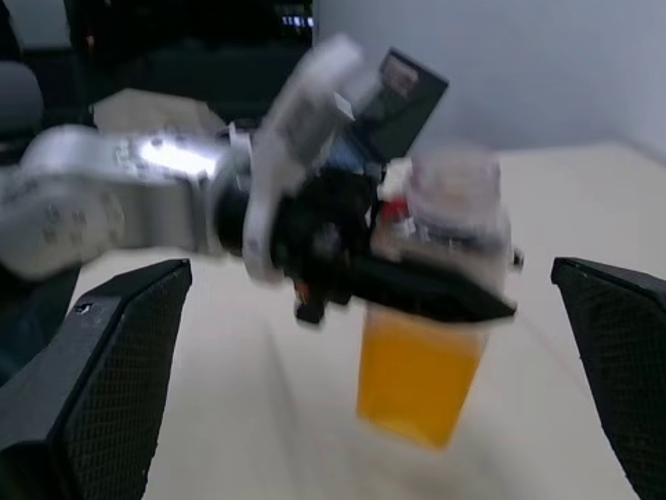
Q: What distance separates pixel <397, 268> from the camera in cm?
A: 23.8 centimeters
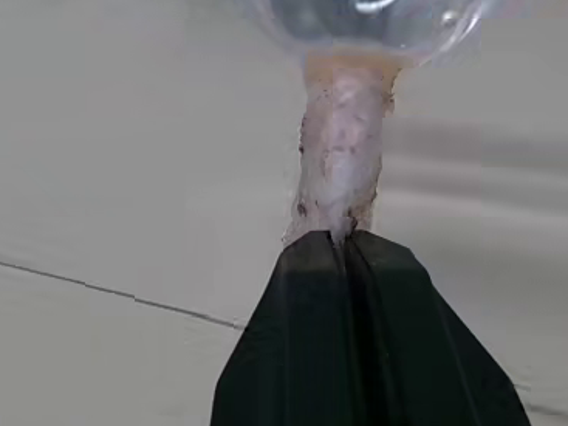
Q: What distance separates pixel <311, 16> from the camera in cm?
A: 11.9 centimeters
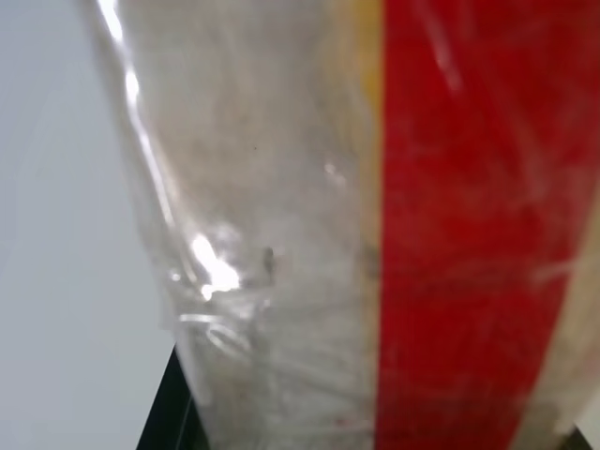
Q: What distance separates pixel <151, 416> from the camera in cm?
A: 7.2 centimeters
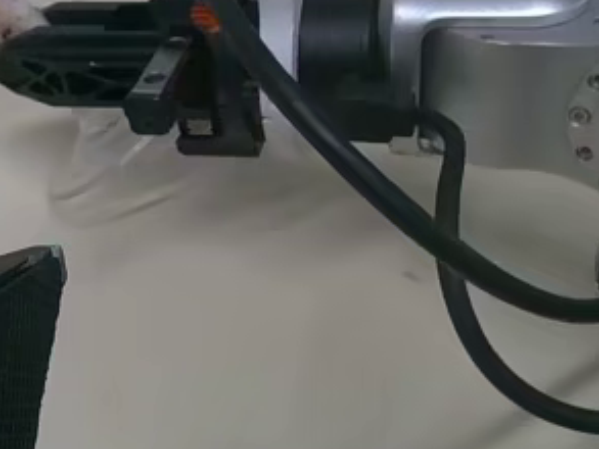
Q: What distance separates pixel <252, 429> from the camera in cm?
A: 23.1 centimeters
